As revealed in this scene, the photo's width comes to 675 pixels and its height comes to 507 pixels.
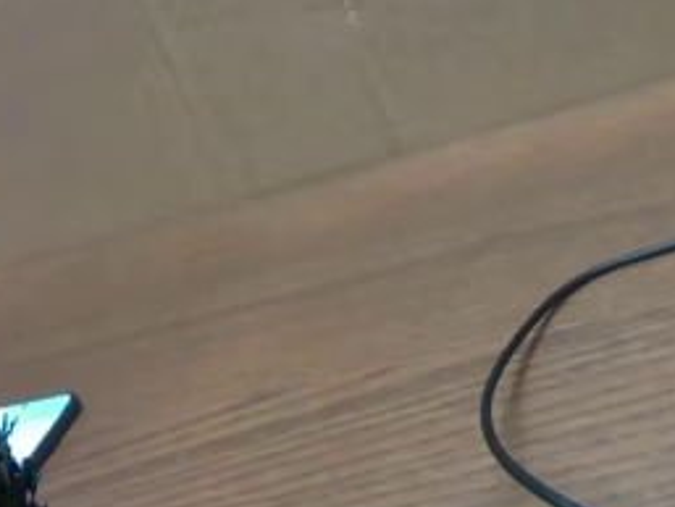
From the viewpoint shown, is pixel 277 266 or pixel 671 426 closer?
pixel 671 426

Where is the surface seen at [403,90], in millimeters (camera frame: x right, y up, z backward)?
(49, 120, -623)

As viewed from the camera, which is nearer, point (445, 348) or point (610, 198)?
point (445, 348)

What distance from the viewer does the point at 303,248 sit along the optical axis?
1.938 ft

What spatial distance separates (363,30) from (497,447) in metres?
0.35

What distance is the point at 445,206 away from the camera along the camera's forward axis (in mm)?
556

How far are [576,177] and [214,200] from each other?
31.7 cm

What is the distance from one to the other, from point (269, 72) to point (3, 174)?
0.843 ft

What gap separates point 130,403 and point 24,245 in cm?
31.9

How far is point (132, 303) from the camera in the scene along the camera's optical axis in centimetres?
63.0

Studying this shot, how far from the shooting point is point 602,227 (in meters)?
0.46

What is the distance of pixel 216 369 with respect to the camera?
50.7 cm

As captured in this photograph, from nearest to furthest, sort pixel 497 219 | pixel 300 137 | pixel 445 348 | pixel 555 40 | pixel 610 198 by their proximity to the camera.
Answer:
1. pixel 445 348
2. pixel 610 198
3. pixel 497 219
4. pixel 555 40
5. pixel 300 137

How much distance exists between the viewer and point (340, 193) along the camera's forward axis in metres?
0.64

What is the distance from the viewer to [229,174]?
0.70 meters

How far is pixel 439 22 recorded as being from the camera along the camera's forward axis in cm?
58.9

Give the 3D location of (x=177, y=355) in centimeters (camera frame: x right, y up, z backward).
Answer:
(-9.3, -6.0, -53.8)

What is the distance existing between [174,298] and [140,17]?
0.21 metres

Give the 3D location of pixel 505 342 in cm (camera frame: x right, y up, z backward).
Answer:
(8.2, -4.3, -41.4)

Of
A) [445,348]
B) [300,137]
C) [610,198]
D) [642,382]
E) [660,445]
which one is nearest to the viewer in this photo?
[660,445]

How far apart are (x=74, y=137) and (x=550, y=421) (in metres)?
0.49

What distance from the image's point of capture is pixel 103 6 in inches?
25.50

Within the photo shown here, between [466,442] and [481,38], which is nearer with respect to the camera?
[466,442]
